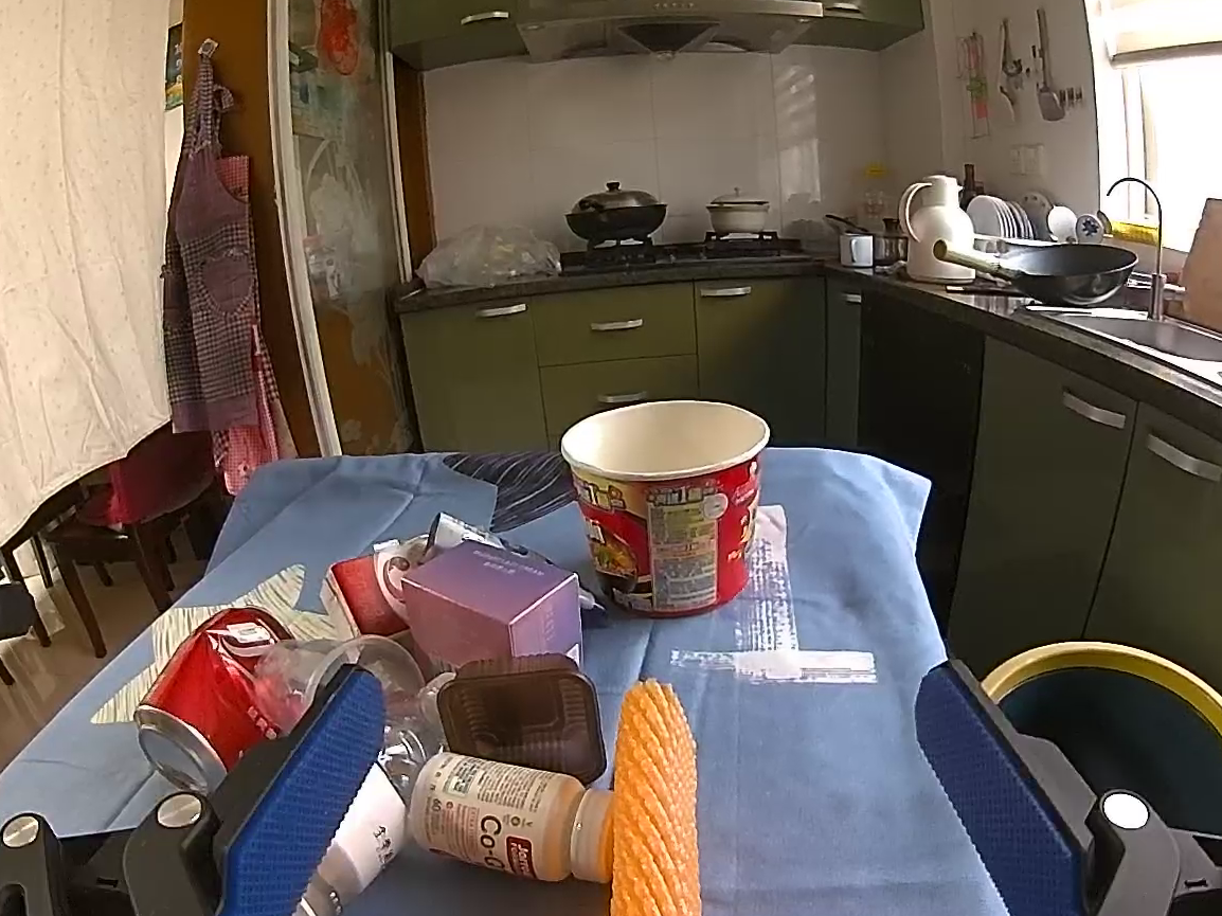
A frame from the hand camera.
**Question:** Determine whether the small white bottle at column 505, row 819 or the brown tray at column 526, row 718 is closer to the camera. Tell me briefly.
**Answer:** The small white bottle, by the look of it.

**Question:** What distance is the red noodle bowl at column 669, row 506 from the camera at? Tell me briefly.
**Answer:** Maybe 36.7 cm.

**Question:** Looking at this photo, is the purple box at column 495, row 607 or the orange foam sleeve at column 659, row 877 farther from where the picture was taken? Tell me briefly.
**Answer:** the purple box

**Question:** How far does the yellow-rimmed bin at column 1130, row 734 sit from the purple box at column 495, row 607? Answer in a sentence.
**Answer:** They're about 46.3 cm apart.

